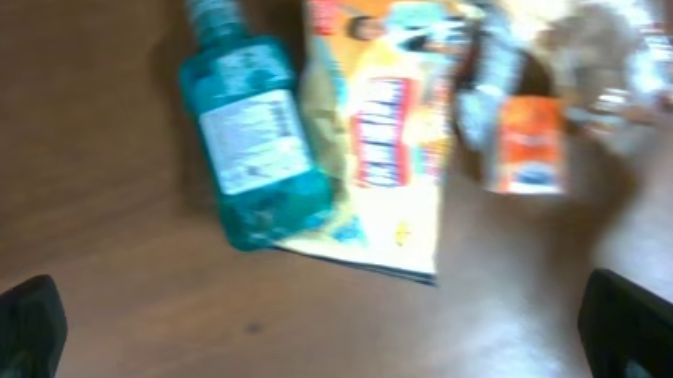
How wide must the gripper open to fit around the white barcode label at [250, 130], in cm? Answer in JSON. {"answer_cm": 6.2}
